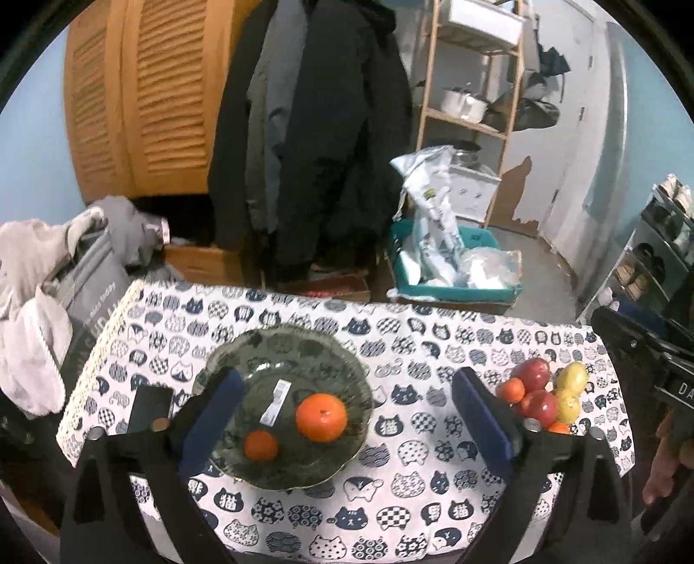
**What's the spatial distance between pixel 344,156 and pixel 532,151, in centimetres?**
154.4 centimetres

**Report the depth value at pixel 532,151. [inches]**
48.2 inches

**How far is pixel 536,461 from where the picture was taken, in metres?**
0.050 metres

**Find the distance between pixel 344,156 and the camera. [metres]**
0.509 metres

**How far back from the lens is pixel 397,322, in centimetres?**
45.6 centimetres

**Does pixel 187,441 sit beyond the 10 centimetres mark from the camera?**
Nope

